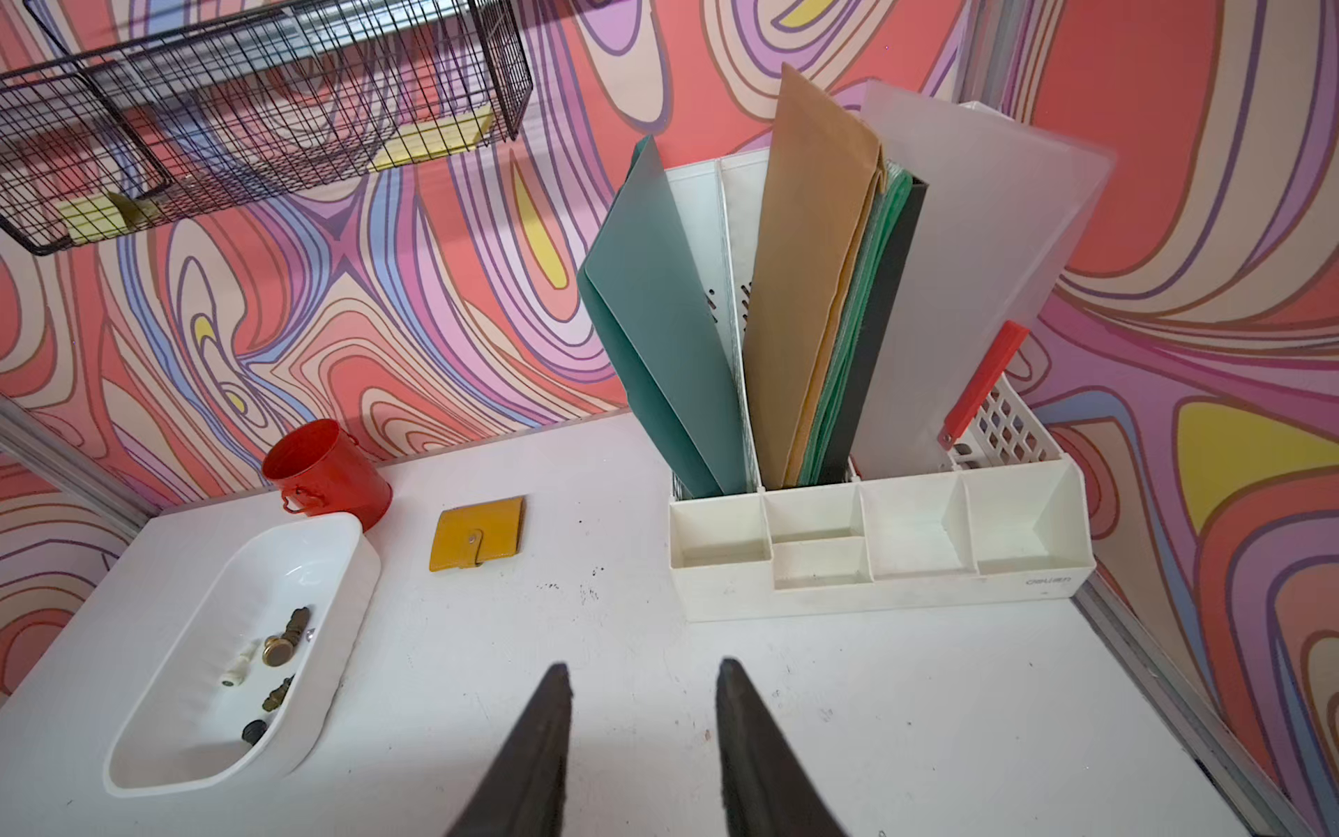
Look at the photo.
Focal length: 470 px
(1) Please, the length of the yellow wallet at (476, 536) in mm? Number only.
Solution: 108
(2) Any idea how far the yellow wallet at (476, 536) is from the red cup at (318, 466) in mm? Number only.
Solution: 200
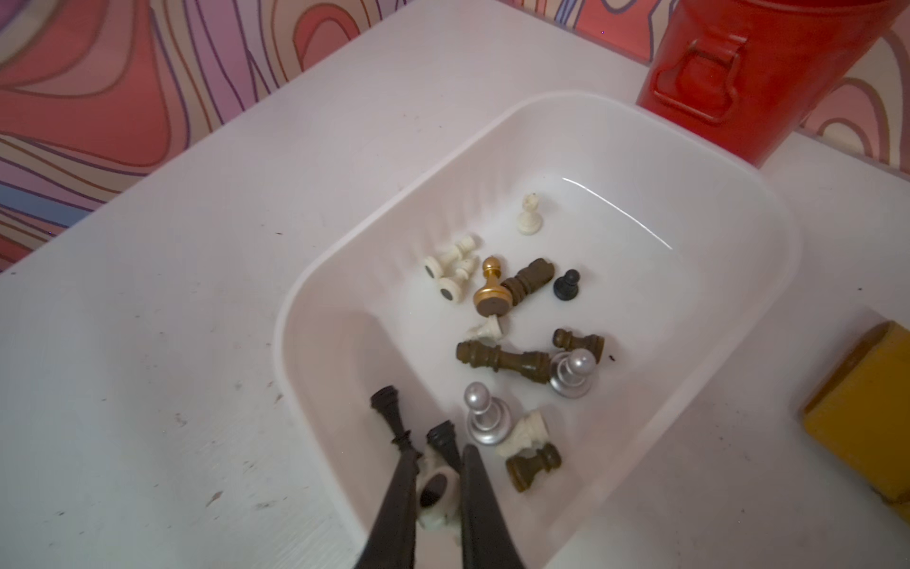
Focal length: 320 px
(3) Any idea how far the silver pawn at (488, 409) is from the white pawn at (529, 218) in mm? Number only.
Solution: 135
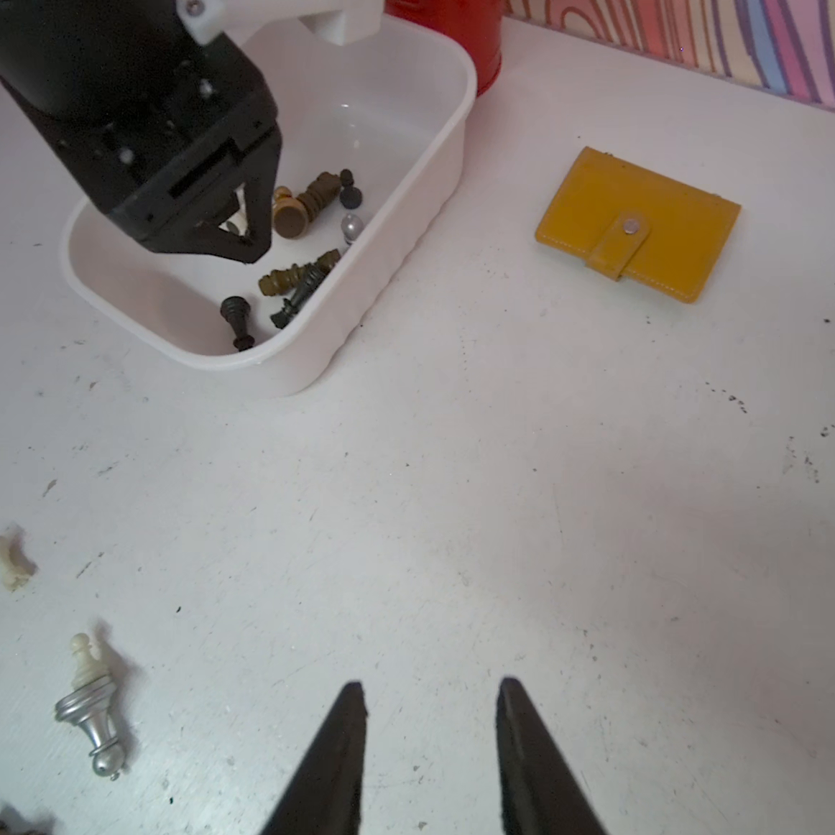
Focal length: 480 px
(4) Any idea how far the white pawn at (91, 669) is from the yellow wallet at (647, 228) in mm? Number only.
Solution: 380
